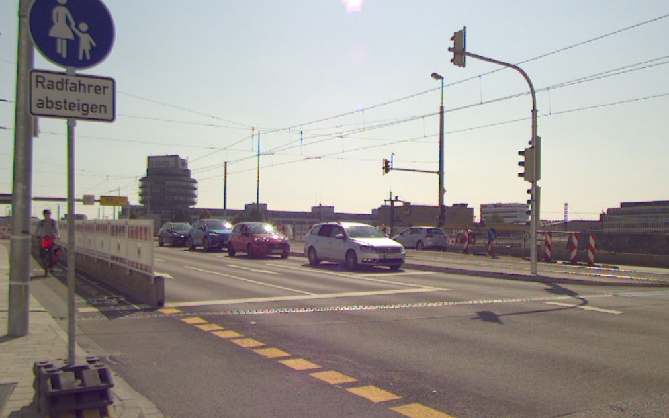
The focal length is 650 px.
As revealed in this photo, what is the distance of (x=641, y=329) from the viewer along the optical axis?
8874 millimetres

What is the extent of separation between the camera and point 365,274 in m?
17.0

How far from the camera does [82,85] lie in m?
4.81

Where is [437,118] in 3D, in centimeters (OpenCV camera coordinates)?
(741, -623, 4654)

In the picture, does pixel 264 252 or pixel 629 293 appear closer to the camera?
pixel 629 293

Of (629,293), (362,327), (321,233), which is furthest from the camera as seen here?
(321,233)

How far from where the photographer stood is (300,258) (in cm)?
2312

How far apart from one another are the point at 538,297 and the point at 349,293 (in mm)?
3508

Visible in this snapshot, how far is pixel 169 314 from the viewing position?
10.1 m

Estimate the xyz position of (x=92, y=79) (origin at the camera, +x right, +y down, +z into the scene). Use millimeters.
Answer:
(-1773, -912, 4825)

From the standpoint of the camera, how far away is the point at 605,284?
47.1 feet

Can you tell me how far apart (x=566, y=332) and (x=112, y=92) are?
6.51 meters

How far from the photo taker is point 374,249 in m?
19.9

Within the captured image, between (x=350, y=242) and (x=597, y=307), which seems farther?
(x=350, y=242)

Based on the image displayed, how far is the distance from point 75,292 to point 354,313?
5.91 meters

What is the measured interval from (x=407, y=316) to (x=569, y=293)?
4.42m

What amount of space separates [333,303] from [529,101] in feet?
30.9

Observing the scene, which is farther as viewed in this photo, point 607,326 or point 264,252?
point 264,252

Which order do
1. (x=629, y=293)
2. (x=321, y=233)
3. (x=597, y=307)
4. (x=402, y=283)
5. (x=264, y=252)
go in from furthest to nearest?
(x=264, y=252) → (x=321, y=233) → (x=402, y=283) → (x=629, y=293) → (x=597, y=307)

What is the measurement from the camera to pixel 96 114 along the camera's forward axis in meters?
4.84

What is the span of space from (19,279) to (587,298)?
30.4 ft

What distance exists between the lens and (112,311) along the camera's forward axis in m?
10.5

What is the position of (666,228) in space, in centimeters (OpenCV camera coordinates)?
(1896, 108, 3695)
